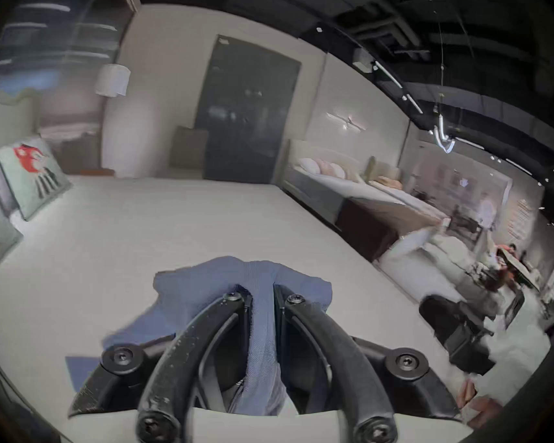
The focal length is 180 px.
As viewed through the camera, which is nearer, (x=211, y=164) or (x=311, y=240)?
(x=311, y=240)

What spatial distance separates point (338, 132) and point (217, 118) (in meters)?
2.33

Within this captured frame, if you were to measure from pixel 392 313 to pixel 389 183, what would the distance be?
467.3 centimetres

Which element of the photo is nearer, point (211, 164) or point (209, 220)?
point (209, 220)

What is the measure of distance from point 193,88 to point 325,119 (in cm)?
231.7

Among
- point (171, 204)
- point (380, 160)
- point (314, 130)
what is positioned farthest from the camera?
point (380, 160)

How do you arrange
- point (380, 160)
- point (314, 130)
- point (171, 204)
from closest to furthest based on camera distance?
point (171, 204), point (314, 130), point (380, 160)

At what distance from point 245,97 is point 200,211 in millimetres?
2322

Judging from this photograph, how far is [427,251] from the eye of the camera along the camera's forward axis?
251.5 centimetres

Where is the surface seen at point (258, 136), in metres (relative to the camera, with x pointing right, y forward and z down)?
(-0.289, 2.670, -1.332)

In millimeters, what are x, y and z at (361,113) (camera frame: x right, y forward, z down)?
(1839, 3267, -2286)

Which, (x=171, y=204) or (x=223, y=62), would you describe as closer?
(x=171, y=204)

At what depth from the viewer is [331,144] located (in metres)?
3.31

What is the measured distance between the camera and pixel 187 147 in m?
1.57

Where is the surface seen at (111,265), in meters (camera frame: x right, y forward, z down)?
(-0.445, 0.357, 0.128)

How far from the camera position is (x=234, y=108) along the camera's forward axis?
2.30m

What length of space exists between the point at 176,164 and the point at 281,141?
185.8 centimetres

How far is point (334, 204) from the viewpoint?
2058 millimetres

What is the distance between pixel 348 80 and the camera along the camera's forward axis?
2.77 meters

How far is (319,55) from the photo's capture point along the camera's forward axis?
7.593 ft

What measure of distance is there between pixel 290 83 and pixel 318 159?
1.38 m

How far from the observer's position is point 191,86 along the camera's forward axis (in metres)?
1.86

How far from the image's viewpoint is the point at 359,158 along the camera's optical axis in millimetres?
3839
